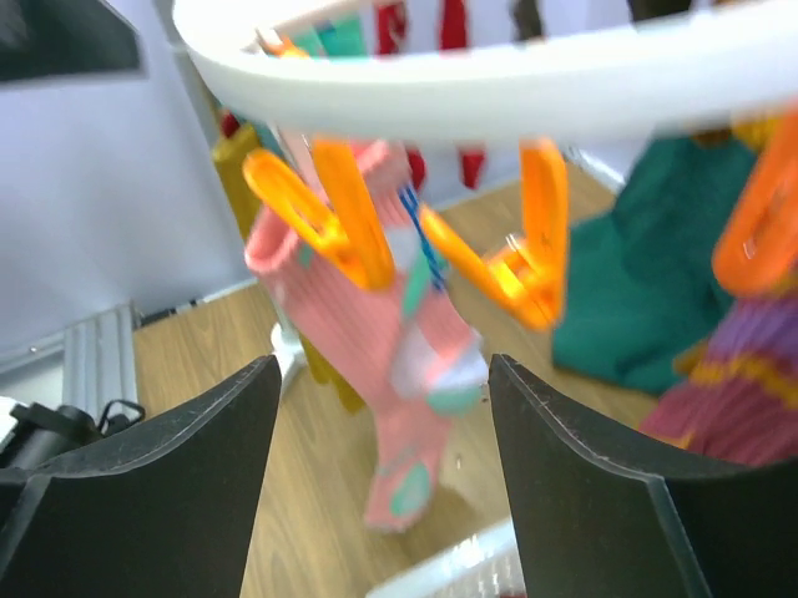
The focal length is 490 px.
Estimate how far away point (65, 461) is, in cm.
7.5
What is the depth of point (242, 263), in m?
0.725
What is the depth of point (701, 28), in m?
0.068
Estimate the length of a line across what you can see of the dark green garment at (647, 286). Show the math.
Real size ~ 24.7 cm
Edge pixels: (630, 386), (674, 139)
Size in the image = sqrt((674 - 630)**2 + (386 - 139)**2) = 251 px
